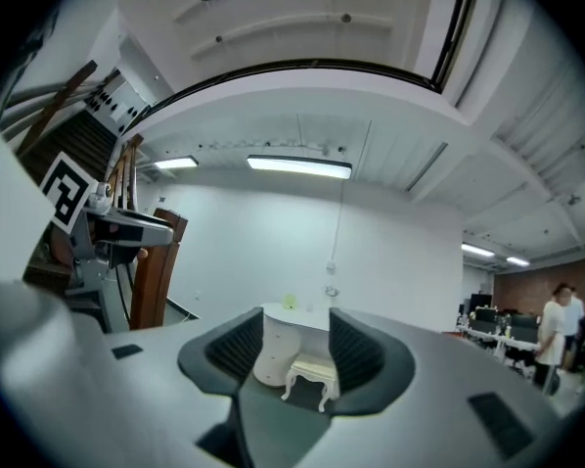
the surface at <295, 227> distance from lens	198 cm
camera-to-surface at <172, 178> distance	289 cm
spatial distance the surface at <193, 200> to the surface at <394, 148>	328 cm
shallower of the surface at <221, 176> and the surface at <394, 148>	the surface at <394, 148>
viewer distance to the surface at <193, 200>	251 cm
the surface at <425, 304> range from camera	138 cm
